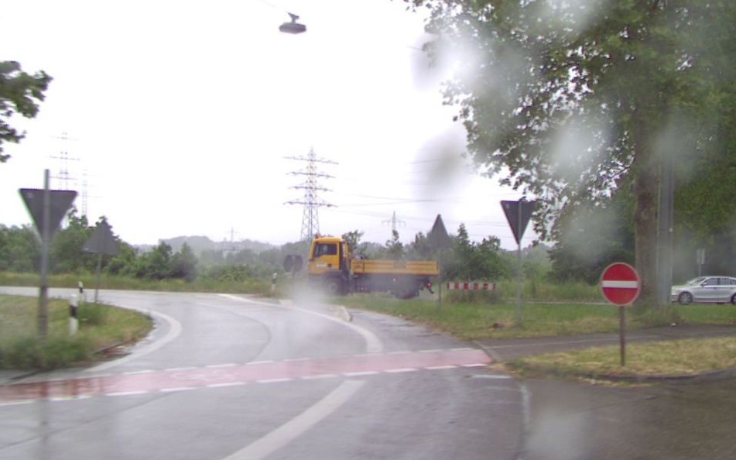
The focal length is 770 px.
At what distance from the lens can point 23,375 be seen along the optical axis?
42.1 feet

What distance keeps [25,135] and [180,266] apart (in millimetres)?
35871

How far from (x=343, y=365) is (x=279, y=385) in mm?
2117

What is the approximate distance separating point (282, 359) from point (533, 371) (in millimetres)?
4191

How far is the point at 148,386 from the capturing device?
33.7 ft

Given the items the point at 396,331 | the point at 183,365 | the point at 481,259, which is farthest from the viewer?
the point at 481,259

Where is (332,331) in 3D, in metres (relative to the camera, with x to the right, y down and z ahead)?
(-0.87, 2.34, 18.30)

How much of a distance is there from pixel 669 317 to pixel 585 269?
45.1 m

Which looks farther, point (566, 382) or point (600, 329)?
point (600, 329)

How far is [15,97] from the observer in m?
13.9

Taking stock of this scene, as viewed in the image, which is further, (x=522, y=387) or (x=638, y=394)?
(x=522, y=387)

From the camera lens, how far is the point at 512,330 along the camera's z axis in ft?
58.4

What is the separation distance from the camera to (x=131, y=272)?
49.0m

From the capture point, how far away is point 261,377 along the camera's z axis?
10.7 m

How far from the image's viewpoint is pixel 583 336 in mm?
16712

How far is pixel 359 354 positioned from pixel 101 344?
214 inches

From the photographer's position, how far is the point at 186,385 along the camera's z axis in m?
10.2

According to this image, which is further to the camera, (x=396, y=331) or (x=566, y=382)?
(x=396, y=331)

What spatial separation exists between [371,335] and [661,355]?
22.0 feet

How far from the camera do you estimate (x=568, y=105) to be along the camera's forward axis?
60.3 feet

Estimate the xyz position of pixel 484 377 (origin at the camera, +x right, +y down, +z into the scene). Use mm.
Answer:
(1591, 1951, 10596)

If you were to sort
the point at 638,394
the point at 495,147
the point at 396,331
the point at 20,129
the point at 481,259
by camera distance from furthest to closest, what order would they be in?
the point at 481,259 → the point at 495,147 → the point at 396,331 → the point at 20,129 → the point at 638,394

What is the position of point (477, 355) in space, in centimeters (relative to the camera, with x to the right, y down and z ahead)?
(187, 208, 1338)
